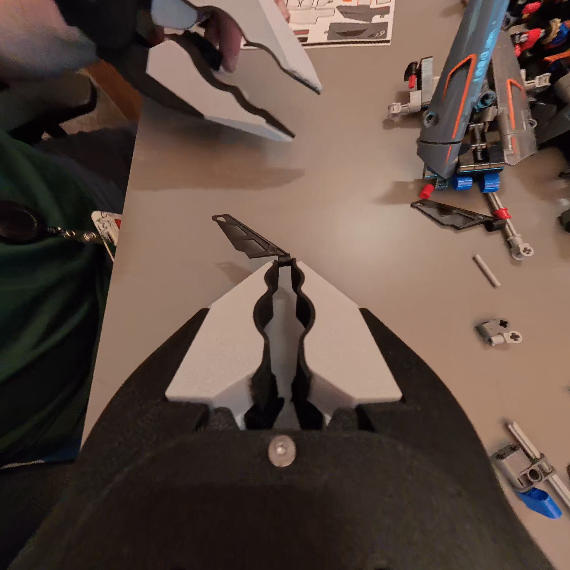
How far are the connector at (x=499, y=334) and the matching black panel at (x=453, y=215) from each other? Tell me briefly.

Approximately 8.4 centimetres.

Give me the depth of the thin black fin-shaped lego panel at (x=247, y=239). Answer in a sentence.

The depth is 14.9 centimetres.

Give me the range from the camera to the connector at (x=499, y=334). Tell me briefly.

Roughly 14.4 centimetres.

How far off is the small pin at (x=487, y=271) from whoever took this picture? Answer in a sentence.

I'd say 15.8 centimetres.

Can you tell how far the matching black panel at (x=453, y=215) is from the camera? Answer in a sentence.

It's 17.1 centimetres away.

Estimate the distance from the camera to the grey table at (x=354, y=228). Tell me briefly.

Approximately 18.2 centimetres.

